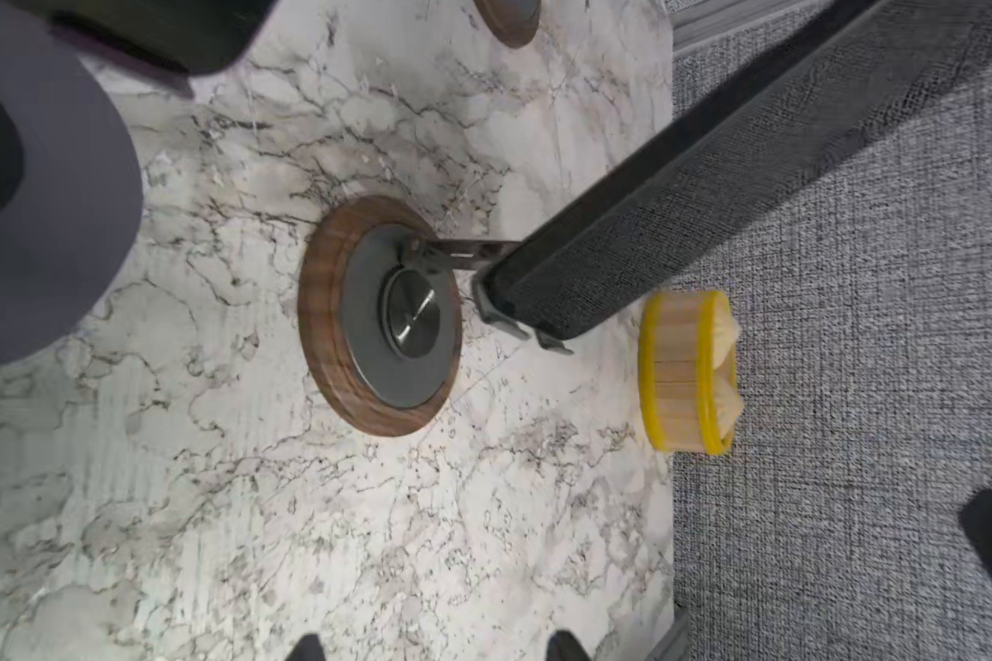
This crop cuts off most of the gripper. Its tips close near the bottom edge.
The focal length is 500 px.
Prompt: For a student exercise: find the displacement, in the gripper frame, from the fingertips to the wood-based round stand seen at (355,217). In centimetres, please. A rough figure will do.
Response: Approximately 3 cm left, 5 cm up and 13 cm forward.

